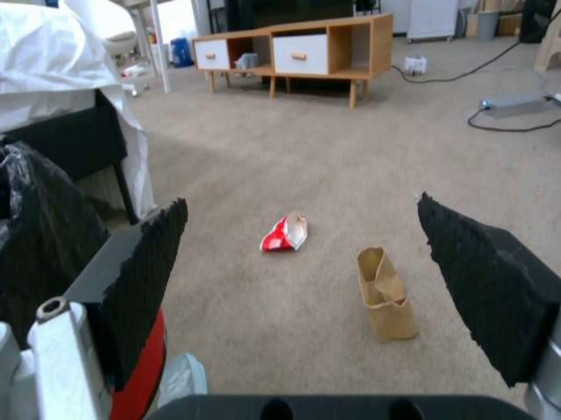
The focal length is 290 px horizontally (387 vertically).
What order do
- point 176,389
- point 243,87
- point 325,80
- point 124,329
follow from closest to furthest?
1. point 124,329
2. point 176,389
3. point 325,80
4. point 243,87

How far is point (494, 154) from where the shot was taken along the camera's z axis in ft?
3.741

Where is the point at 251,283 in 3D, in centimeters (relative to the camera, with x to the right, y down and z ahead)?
(-7.9, 14.3, 75.4)

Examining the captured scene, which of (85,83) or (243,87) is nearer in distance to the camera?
(85,83)

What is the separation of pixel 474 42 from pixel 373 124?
8.443 feet

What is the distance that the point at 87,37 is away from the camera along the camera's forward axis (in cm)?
84.6

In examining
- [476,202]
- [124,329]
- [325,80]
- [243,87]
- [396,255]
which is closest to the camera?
[124,329]

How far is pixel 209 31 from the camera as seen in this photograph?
4.129 m

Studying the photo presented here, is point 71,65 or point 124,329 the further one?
point 71,65

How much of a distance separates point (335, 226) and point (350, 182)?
0.840ft

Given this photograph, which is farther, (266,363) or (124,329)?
(266,363)

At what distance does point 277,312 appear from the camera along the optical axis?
672mm

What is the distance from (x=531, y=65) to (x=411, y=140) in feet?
5.336

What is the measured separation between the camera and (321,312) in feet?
2.157

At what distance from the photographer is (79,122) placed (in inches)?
33.73

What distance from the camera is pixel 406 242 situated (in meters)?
0.807

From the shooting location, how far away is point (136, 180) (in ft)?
3.337

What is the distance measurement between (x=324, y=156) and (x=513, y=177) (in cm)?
70.5

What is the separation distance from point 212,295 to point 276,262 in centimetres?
18.6

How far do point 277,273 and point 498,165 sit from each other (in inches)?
36.42

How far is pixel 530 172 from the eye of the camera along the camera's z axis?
1004 mm

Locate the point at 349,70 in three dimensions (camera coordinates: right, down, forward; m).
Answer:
(0.452, -0.701, 1.873)

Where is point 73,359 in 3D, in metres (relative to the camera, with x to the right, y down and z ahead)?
(-0.045, 0.024, 0.061)
